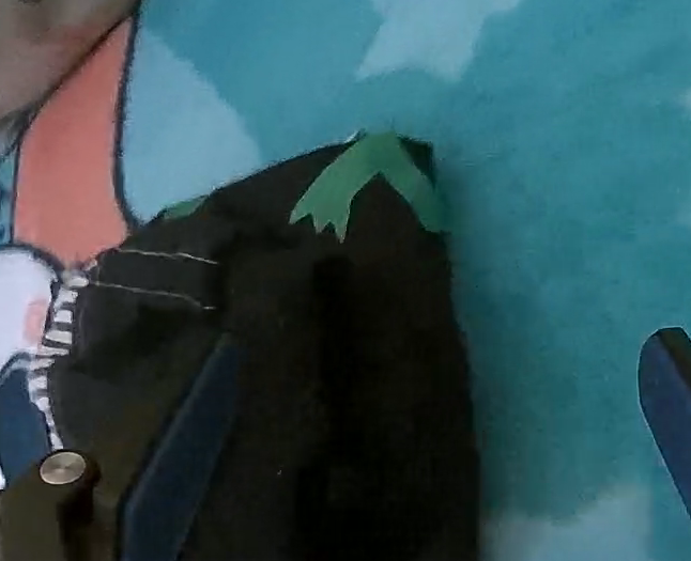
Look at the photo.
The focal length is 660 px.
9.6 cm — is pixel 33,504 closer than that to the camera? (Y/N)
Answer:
Y
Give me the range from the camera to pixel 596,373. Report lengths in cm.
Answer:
14.3 cm
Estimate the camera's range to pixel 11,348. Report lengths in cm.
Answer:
35.0 cm
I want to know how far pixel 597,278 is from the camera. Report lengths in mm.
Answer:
146 mm
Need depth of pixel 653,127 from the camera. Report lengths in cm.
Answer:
14.0 cm
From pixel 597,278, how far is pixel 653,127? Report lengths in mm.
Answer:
39 mm
